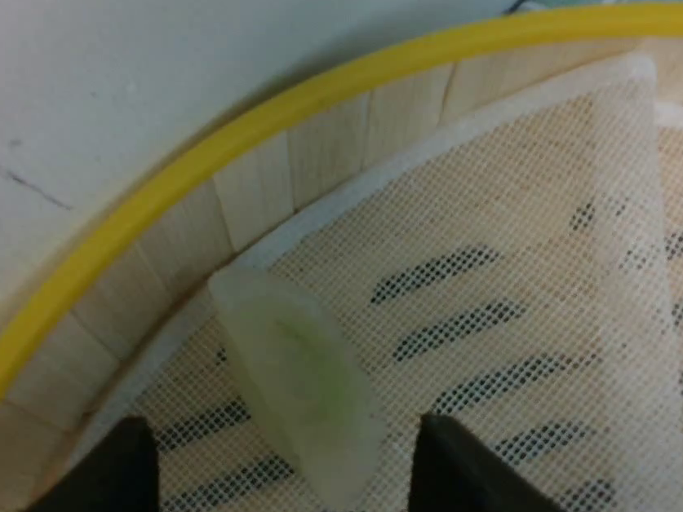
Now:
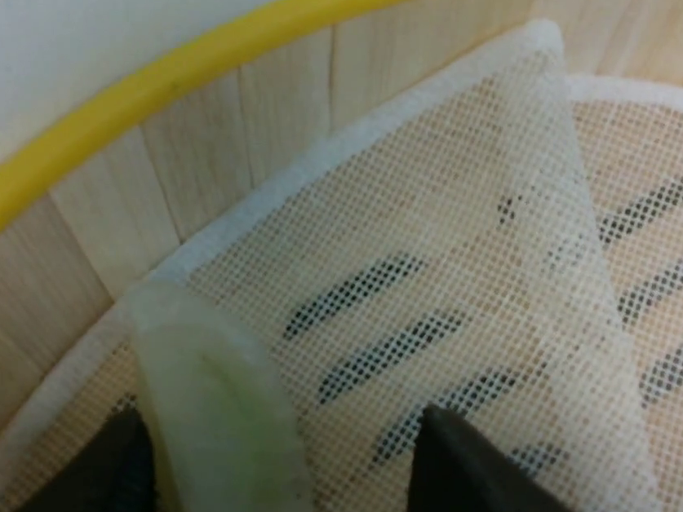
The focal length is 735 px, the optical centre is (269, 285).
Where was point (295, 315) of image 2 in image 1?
[385, 284]
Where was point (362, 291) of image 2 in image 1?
[446, 268]
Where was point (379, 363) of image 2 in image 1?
[452, 331]
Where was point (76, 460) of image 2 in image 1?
on the gripper
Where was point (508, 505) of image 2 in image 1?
on the gripper
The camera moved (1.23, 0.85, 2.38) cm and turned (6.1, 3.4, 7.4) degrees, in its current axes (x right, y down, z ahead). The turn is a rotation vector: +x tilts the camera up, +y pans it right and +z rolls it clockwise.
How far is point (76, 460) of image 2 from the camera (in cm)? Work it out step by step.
In image 1: it moves with the camera, so can't triangulate
Estimated depth ≈ 9.8 cm
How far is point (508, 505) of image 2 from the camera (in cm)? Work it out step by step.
In image 1: it moves with the camera, so can't triangulate
Estimated depth ≈ 8.6 cm
